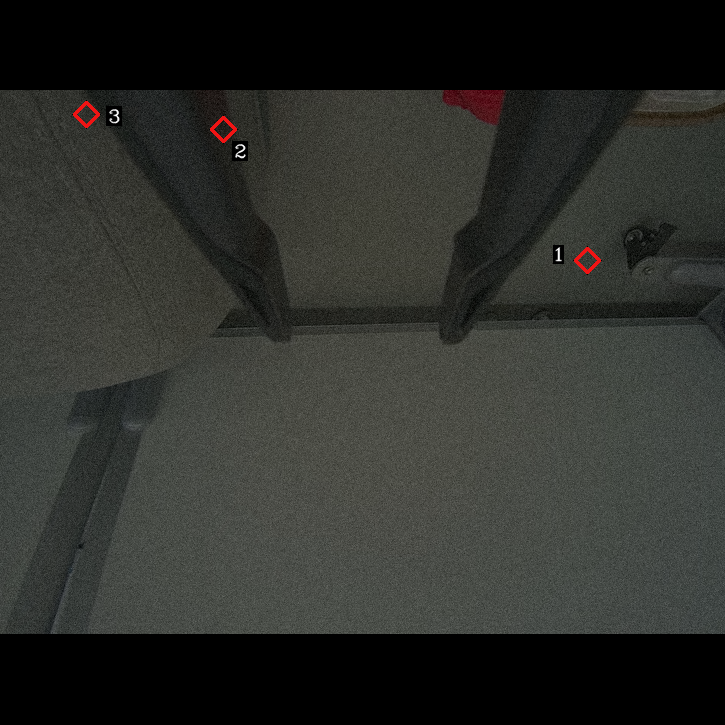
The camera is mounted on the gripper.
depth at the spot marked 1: 60 cm
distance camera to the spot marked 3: 14 cm
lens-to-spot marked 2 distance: 7 cm
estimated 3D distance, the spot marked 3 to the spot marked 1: 67 cm
